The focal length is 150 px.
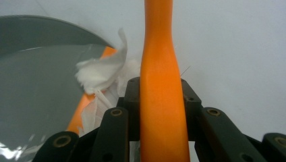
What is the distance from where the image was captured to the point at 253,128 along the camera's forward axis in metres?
0.139

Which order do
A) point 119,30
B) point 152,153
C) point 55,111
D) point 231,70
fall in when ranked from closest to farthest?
point 152,153 → point 55,111 → point 231,70 → point 119,30

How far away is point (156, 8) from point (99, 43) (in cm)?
10.7

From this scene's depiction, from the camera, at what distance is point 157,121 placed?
71 millimetres

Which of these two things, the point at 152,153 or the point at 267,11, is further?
the point at 267,11

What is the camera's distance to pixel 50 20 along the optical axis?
0.189 meters

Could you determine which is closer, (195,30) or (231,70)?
(231,70)

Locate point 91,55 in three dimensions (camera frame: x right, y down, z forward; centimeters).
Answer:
(-5.9, -3.0, 17.0)

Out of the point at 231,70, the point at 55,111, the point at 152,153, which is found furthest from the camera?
the point at 231,70

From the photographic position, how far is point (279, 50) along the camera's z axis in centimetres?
17.7

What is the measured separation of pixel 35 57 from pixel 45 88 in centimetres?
4.5

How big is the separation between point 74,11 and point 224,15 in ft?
0.675

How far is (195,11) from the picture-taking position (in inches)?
7.94

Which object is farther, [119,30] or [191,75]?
[119,30]

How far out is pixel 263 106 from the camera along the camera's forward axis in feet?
0.484

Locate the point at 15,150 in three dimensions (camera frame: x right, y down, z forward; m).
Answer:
(-0.112, 0.061, 0.129)

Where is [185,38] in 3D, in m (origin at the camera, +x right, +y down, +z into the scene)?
(0.054, -0.054, 0.183)

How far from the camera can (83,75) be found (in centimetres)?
15.9

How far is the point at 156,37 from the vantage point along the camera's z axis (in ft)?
0.300

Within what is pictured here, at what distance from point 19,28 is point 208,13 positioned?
9.76 inches

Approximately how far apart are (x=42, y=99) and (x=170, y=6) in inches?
5.78

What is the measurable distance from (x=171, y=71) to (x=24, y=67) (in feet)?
0.554

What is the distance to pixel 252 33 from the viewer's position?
0.615ft
